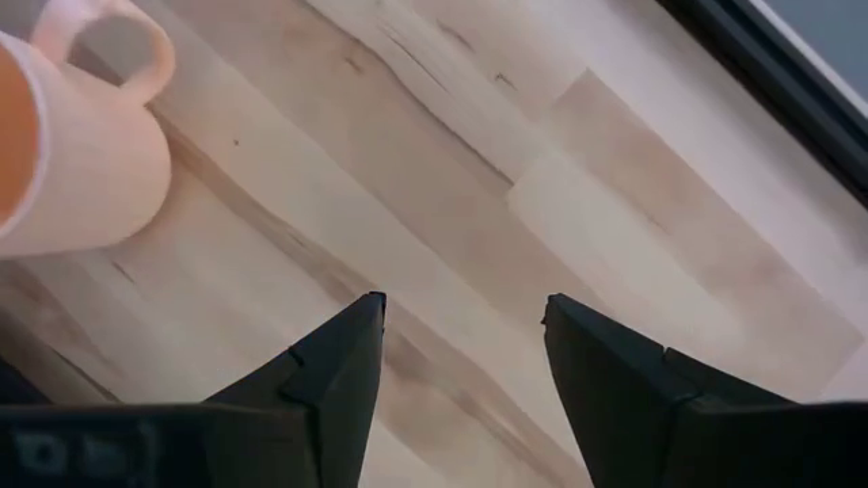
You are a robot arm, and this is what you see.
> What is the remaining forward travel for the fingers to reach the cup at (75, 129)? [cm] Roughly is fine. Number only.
7
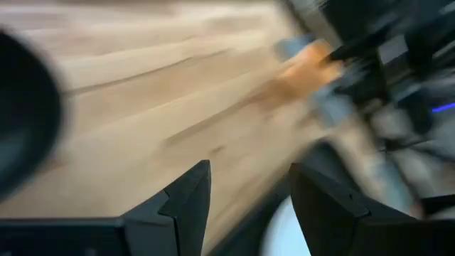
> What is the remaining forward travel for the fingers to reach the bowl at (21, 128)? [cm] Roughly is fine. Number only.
9
